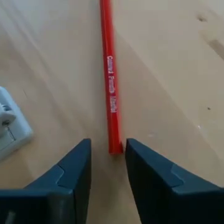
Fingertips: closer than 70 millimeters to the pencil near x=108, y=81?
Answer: yep
